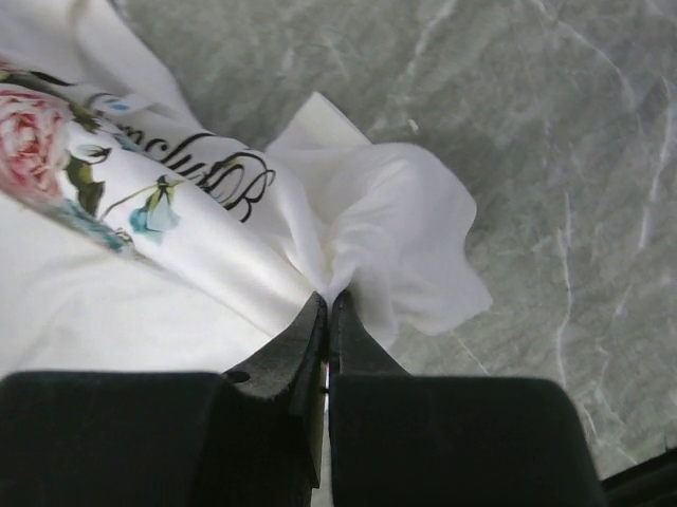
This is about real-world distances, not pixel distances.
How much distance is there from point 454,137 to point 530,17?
2.93 inches

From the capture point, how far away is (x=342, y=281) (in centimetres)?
14.2

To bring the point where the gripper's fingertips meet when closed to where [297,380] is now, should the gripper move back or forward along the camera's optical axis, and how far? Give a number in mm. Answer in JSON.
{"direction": "back", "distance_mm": 74}

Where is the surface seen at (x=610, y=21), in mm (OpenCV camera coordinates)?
(143, -124, 222)

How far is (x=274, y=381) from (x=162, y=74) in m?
0.249

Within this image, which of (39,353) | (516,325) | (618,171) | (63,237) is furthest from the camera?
(39,353)

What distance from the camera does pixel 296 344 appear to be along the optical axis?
95mm

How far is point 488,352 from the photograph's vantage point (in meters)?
0.278

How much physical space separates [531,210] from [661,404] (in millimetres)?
160

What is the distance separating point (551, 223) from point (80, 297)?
33.0 cm

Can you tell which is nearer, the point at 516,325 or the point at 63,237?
the point at 516,325

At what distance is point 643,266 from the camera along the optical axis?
0.828ft

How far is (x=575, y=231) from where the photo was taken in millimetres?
252

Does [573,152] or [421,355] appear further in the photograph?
[421,355]

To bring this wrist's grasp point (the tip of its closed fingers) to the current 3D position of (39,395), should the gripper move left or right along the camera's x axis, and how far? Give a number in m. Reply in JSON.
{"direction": "left", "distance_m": 0.019}

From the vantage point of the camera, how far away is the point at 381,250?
6.13 inches

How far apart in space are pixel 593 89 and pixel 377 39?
0.126m

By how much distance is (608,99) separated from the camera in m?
0.232

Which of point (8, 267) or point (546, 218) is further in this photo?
point (8, 267)

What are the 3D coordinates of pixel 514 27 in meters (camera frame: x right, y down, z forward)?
(0.093, -0.124, 0.228)

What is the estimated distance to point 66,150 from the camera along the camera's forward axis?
0.555 feet

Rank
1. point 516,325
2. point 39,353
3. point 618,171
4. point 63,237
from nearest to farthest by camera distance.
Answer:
1. point 618,171
2. point 516,325
3. point 63,237
4. point 39,353

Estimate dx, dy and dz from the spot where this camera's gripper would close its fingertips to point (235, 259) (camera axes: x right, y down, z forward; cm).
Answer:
(-3.7, -1.5, 0.8)

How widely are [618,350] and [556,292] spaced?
58 millimetres

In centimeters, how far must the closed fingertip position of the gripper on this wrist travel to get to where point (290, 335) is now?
4.9

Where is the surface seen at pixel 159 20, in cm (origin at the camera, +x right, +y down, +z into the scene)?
(-11.4, -14.0, 25.0)

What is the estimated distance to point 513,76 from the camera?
9.24 inches
